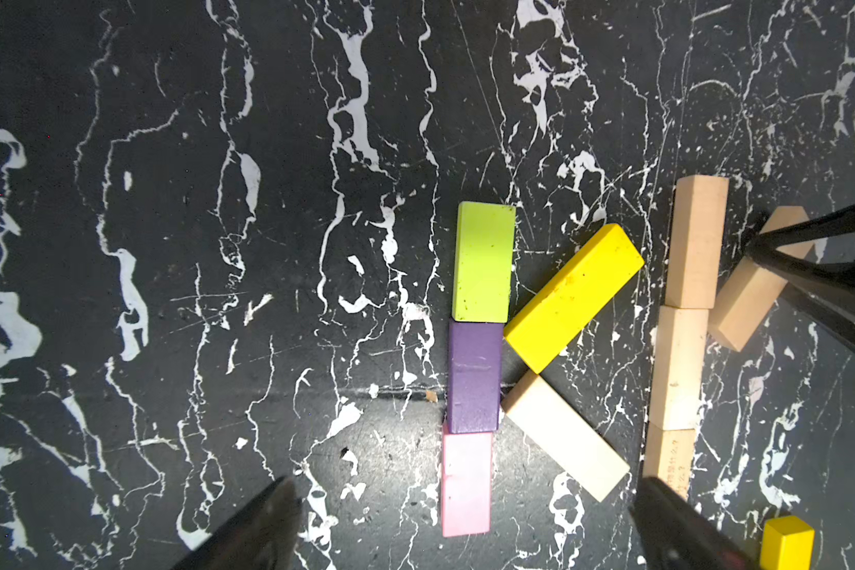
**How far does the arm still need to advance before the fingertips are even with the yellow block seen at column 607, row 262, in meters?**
0.127 m

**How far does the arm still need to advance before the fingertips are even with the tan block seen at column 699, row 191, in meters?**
0.151 m

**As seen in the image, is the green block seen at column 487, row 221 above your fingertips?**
Yes

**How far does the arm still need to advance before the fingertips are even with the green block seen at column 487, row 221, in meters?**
0.121 m

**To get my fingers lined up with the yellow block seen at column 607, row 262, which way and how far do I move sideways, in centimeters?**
Right by 7.9 cm

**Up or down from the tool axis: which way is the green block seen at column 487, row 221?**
Up

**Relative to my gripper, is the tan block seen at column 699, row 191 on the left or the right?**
Right

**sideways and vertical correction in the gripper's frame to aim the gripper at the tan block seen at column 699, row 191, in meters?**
Right by 0.137 m, up by 0.050 m

